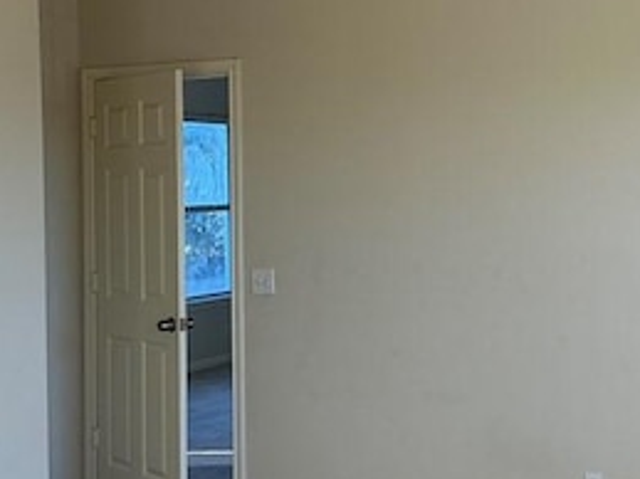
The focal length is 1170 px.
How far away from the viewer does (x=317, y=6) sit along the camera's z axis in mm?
5195

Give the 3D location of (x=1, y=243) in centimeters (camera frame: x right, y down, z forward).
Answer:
(-115, 1, 430)

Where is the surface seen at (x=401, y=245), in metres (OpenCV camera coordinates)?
(0.36, 0.03, 5.07)

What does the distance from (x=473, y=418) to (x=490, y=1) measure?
177 centimetres

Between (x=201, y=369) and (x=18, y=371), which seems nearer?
(x=18, y=371)

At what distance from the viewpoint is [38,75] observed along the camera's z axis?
4.43 metres

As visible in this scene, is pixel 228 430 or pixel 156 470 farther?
pixel 228 430

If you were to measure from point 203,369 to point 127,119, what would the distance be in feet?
13.9

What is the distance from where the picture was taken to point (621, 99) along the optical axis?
15.1 feet

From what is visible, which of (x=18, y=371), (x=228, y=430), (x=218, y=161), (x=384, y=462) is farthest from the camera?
(x=218, y=161)

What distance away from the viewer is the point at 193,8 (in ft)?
18.0

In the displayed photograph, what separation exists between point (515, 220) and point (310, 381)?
1.21 meters

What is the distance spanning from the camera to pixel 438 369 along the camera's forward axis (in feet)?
16.5

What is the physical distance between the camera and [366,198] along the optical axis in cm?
513

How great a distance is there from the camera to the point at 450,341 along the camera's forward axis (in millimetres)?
4987

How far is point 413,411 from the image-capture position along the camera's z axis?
508 centimetres

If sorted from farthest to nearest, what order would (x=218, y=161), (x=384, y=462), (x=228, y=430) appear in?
(x=218, y=161) → (x=228, y=430) → (x=384, y=462)

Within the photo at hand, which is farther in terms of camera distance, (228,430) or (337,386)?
(228,430)

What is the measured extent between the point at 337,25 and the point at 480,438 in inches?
74.9

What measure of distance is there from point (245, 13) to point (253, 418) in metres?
1.86

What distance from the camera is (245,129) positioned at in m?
5.38

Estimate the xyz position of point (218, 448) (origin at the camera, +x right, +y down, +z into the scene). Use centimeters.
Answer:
(-60, 124, 710)

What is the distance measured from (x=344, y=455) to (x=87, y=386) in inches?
53.5
